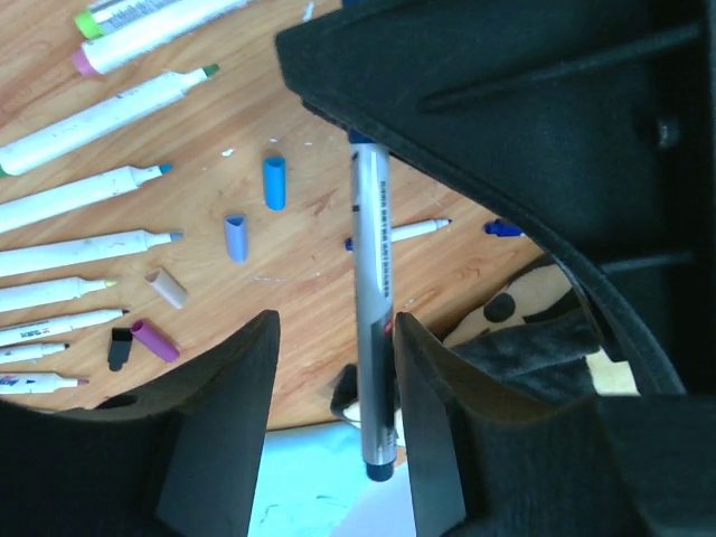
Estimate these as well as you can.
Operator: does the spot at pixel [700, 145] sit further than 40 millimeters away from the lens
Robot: Yes.
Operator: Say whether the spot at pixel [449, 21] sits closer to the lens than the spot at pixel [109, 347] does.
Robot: Yes.
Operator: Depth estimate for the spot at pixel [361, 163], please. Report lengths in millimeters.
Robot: About 107 millimeters.
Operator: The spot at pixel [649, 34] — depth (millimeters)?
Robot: About 74 millimeters.
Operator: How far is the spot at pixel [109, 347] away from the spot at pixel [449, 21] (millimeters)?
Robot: About 302 millimeters.
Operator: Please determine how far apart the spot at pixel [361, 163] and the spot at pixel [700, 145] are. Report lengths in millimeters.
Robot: About 67 millimeters.
